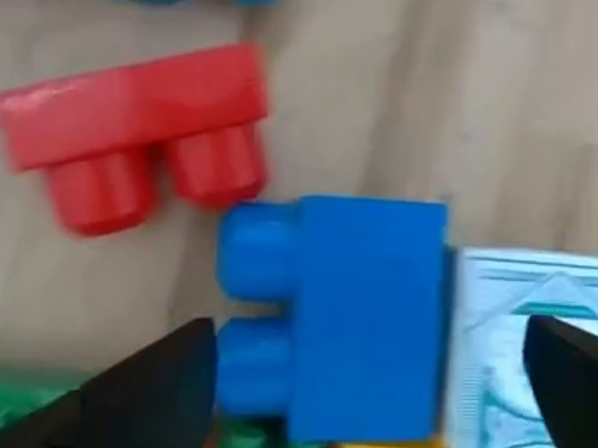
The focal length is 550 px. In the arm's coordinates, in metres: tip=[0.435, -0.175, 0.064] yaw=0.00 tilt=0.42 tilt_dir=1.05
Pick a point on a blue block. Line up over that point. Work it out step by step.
Blue block: pixel (338, 319)
Going straight down, the gripper lands at: (321, 311)
Error right in the image ≈ 0.005 m
Error up in the image ≈ -0.002 m
Image right, in the arm's axes = (cos(yaw), sin(yaw)) = (cos(0.00), sin(0.00)) = (1.000, 0.000)
Image up, in the arm's axes = (-sin(yaw), cos(yaw)) = (0.000, 1.000)
Move = error right · image right + error up · image up = 0.005 · (1.000, 0.000) + (-0.002) · (0.000, 1.000) = (0.005, -0.002) m
Goal = tip + move = (0.435, -0.175) + (0.005, -0.002) = (0.440, -0.177) m
Distance to move = √(0.005² + (-0.002)²) = 0.005 m
Lined up already (within 0.02 m)? 0.005 < 0.02, so yes
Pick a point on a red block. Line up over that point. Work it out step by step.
Red block: pixel (135, 128)
Going straight down, the gripper lands at: (321, 311)
Error right in the image ≈ -0.049 m
Error up in the image ≈ 0.048 m
Image right, in the arm's axes = (cos(yaw), sin(yaw)) = (cos(0.00), sin(0.00)) = (1.000, 0.000)
Image up, in the arm's axes = (-sin(yaw), cos(yaw)) = (0.000, 1.000)
Move = error right · image right + error up · image up = -0.049 · (1.000, 0.000) + 0.048 · (0.000, 1.000) = (-0.049, 0.048) m
Goal = tip + move = (0.435, -0.175) + (-0.049, 0.048) = (0.386, -0.127) m
Distance to move = √((-0.049)² + 0.048²) = 0.069 m
Lined up already (within 0.02 m)? 0.069 ≥ 0.02, so no
